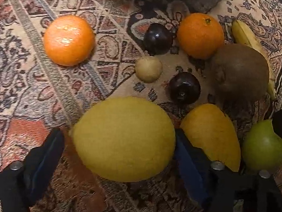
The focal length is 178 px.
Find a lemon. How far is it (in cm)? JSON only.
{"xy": [124, 138], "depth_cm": 8.7}
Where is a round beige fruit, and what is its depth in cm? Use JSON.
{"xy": [149, 69], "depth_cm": 14.1}
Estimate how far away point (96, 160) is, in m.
0.088
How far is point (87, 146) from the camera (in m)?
0.090
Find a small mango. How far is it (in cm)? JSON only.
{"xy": [212, 135], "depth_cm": 10.0}
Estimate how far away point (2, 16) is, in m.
0.186
